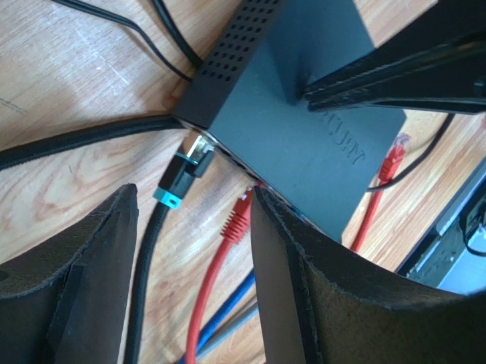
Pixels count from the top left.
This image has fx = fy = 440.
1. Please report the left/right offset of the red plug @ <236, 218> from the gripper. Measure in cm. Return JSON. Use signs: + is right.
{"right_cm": 2.2}
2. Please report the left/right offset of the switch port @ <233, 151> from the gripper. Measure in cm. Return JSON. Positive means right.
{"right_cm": 1.7}
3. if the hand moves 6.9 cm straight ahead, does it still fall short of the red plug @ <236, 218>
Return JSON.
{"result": false}
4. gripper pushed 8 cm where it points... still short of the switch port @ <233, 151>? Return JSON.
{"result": false}
